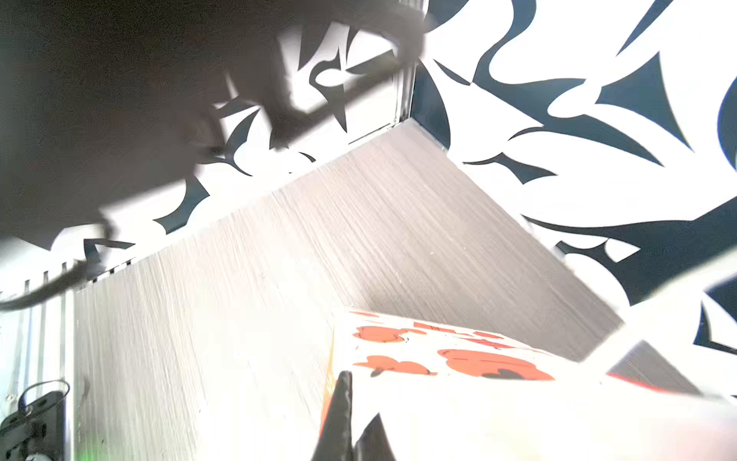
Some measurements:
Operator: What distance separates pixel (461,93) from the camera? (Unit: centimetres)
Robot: 47.7cm
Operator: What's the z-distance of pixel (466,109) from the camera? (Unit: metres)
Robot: 0.485m
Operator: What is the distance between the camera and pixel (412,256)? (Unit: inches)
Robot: 16.9in
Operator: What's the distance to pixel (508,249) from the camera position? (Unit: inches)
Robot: 16.7in
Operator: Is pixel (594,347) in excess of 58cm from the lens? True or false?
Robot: false
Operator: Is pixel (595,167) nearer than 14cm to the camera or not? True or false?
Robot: false
